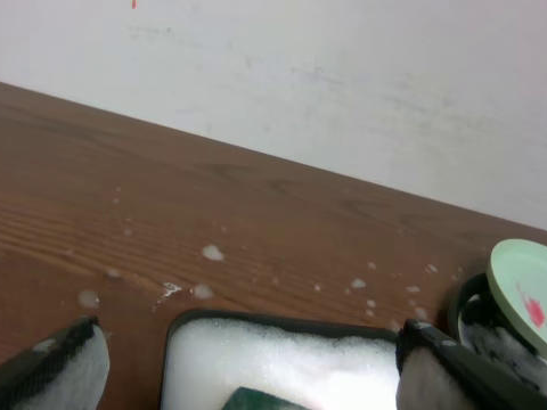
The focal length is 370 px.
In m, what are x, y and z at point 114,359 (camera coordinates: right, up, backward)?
(-0.109, -0.105, -0.245)

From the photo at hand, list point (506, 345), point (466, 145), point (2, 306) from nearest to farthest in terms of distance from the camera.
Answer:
point (2, 306) < point (506, 345) < point (466, 145)

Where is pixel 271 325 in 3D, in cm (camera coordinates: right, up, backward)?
(-0.2, -8.8, -27.1)

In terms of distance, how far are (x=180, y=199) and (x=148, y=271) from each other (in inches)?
4.89

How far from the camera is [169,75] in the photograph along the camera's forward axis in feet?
1.736

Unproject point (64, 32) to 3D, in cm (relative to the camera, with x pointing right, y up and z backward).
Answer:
(-29.1, 24.1, -49.4)

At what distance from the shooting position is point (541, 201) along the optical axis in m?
0.685

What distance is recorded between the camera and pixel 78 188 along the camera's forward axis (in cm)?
38.6

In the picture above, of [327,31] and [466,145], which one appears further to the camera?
[466,145]

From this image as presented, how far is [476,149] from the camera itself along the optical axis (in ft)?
2.050

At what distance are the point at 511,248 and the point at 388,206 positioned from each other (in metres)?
0.166

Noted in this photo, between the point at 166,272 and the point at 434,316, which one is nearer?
the point at 166,272

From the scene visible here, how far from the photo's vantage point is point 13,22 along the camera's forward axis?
0.485 meters

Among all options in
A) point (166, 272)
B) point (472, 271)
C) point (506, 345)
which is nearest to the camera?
point (166, 272)

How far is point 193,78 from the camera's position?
53.1 cm

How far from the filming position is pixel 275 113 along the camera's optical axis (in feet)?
1.856

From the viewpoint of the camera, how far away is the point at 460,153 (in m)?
0.625

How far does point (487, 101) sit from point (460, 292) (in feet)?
1.068

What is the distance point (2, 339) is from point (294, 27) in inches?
18.77

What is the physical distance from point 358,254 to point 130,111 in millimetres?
393

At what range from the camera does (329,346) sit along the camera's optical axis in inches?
10.76

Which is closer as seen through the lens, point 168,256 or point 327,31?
point 168,256

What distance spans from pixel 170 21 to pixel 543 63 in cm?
53.6
